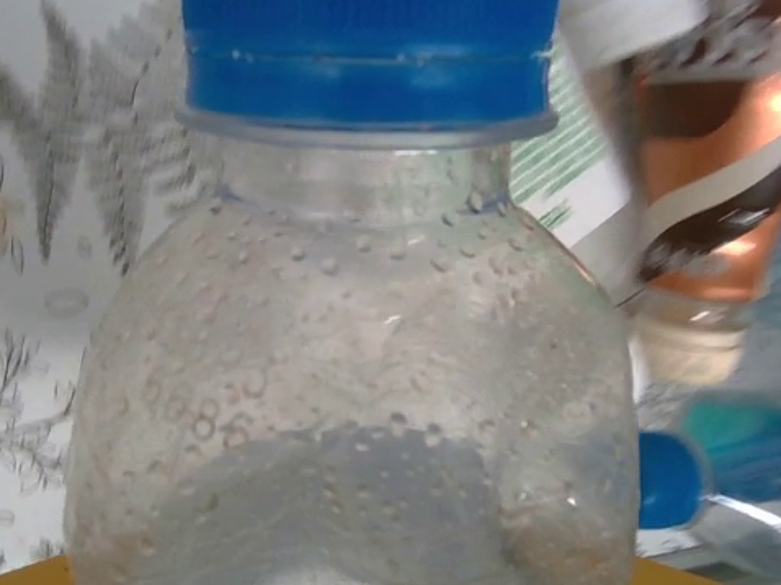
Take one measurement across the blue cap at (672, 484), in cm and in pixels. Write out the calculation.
True size ≈ 2.7 cm
Edges: (672, 435), (672, 526)
Size in the image = 526 − 435 = 91 px
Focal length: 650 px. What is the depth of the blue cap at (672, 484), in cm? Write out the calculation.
Depth = focal length × true size ÷ size in the image = 650 × 2.7 ÷ 91 = 19.3 cm
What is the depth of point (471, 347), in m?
0.060
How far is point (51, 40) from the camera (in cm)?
15.6
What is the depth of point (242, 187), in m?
0.067
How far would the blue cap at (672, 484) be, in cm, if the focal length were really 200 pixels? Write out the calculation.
Depth = focal length × true size ÷ size in the image = 200 × 2.7 ÷ 91 = 5.9 cm
